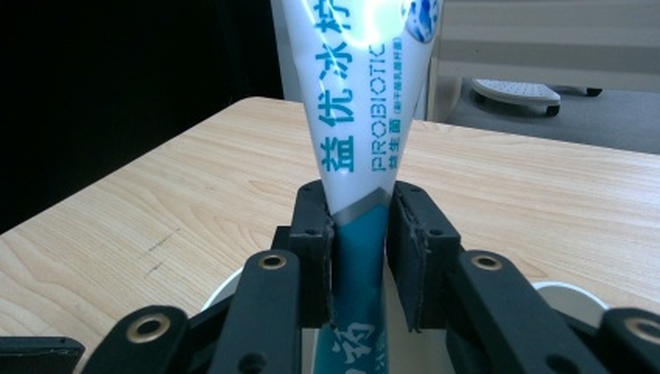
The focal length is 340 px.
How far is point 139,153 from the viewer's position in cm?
124.1

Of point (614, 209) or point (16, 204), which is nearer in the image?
point (614, 209)

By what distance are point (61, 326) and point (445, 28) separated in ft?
4.32

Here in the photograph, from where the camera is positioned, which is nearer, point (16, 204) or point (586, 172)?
point (586, 172)

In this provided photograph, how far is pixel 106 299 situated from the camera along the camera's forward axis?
9.15 inches

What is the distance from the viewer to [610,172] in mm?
293

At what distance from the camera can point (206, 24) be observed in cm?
117.7

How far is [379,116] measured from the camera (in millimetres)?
78

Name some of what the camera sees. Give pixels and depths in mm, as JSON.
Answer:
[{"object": "white-and-teal toothpaste tube", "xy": [358, 117], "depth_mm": 78}]

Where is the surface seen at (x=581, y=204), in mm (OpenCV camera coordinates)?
(198, 14, 263)

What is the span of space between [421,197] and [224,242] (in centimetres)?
20.8

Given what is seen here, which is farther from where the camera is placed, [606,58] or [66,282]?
[606,58]

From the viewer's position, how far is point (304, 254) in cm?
7.5

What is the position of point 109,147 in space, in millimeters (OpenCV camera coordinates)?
(-746, -134, 1142)

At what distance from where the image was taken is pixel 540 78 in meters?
1.15

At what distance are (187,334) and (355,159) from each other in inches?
1.95

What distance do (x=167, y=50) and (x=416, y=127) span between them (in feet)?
3.73

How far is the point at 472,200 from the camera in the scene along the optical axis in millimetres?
280
